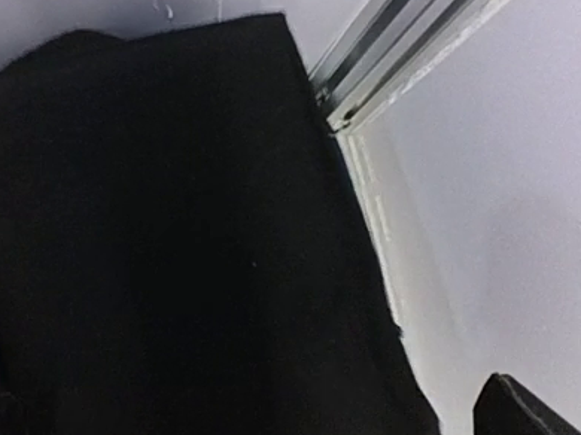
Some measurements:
Q: Range to pixel 145,12?
A: 7.5 inches
Q: Which one is closer up, pixel 370,186 or pixel 18,122?
A: pixel 18,122
Q: Tell me how far into the scene pixel 256,130 sits, measured from the camera.
A: 6.2 inches
Q: What's the depth to pixel 234,152?
A: 6.0 inches
